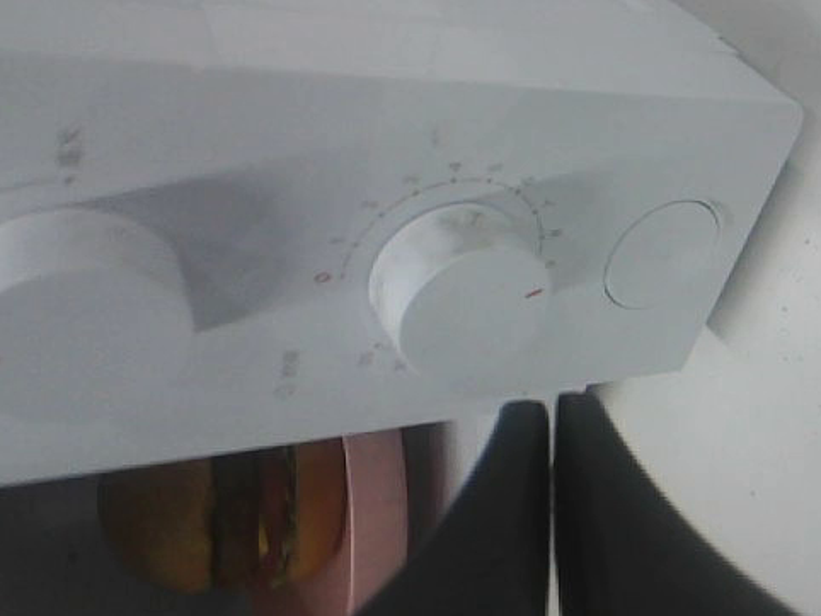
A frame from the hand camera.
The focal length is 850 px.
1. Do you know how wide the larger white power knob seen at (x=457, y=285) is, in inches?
about 1.3 inches
